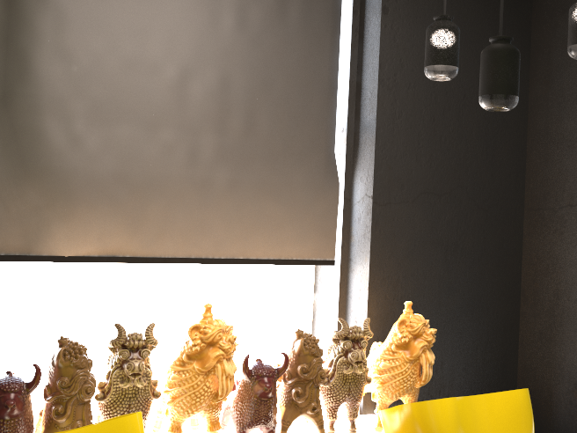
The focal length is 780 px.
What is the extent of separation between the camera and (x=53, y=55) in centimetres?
358

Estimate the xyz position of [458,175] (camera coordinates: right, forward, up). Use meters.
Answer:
(0.98, 4.50, 0.24)

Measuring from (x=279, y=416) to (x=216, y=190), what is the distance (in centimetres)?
120

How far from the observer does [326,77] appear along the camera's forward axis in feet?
14.2

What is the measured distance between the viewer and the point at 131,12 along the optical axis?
3776mm

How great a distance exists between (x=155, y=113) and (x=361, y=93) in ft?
3.93

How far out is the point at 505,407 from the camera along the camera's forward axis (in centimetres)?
332

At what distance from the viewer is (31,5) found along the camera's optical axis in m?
3.53

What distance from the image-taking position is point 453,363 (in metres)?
4.52

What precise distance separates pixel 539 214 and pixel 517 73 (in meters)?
2.37

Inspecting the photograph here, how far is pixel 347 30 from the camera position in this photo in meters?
4.42

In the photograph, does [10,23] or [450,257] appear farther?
[450,257]

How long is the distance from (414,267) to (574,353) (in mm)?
1005

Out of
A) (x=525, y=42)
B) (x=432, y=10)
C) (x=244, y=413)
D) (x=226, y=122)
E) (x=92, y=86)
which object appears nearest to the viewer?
(x=244, y=413)

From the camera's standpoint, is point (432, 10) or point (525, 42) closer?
point (432, 10)

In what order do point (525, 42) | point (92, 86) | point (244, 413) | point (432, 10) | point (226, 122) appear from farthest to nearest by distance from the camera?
point (525, 42)
point (432, 10)
point (226, 122)
point (92, 86)
point (244, 413)

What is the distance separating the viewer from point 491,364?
4.66 metres

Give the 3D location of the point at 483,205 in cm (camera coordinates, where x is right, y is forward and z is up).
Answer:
(114, 460, 7)

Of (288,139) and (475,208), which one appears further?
(475,208)

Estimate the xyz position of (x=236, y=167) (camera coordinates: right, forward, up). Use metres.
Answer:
(-0.27, 4.07, 0.26)

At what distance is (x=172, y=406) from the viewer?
3.32m

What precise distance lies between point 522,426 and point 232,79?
2169 millimetres

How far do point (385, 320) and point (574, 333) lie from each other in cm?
107
